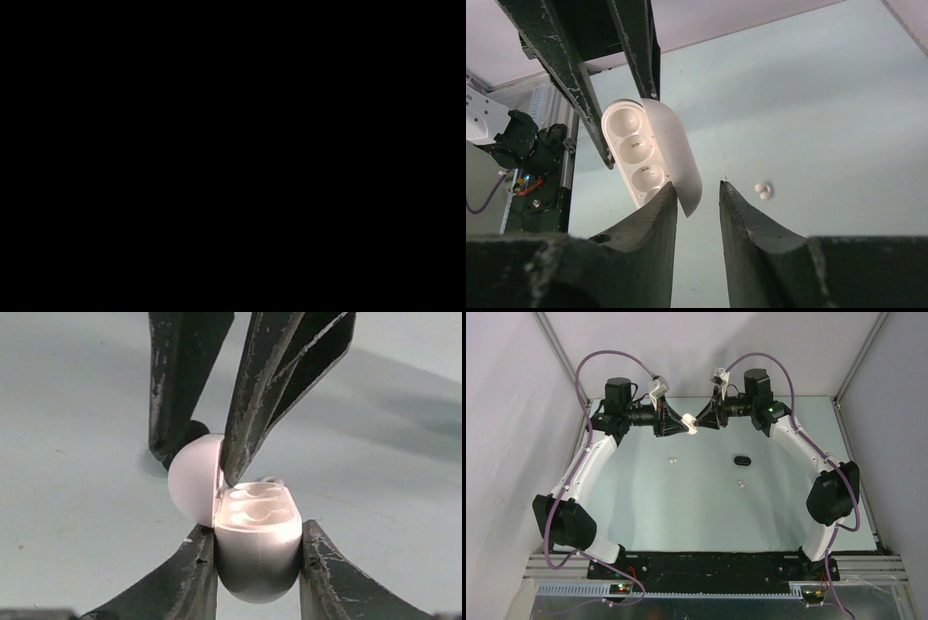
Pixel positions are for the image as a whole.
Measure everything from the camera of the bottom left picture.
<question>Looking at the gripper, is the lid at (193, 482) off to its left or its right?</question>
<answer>Left.</answer>
